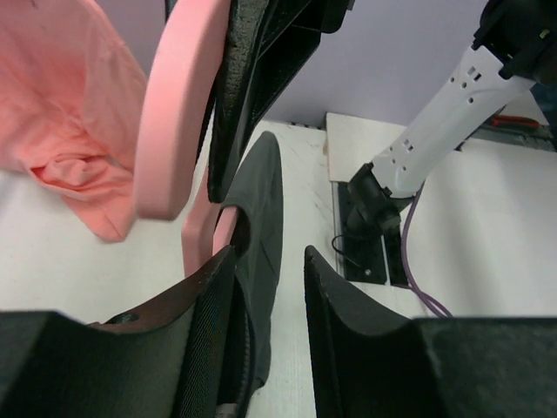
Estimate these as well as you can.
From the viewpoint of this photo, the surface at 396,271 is 57.0 centimetres away.
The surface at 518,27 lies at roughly 31.0 centimetres from the camera.
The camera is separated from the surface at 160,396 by 6.7 centimetres.
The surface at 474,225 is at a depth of 66.3 centimetres.
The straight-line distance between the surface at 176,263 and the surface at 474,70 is 45.6 centimetres.
